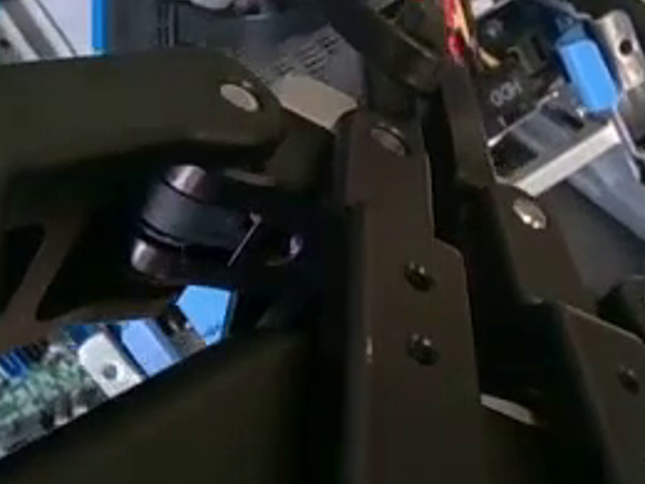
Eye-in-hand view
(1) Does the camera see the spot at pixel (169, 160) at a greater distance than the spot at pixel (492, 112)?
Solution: No.
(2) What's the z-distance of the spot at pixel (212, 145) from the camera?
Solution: The camera's distance to the spot at pixel (212, 145) comes out to 10.6 centimeters.
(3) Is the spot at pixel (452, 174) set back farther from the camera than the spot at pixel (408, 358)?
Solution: Yes.
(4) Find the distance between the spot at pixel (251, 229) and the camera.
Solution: As far as I can tell, the spot at pixel (251, 229) is 11.4 centimeters from the camera.
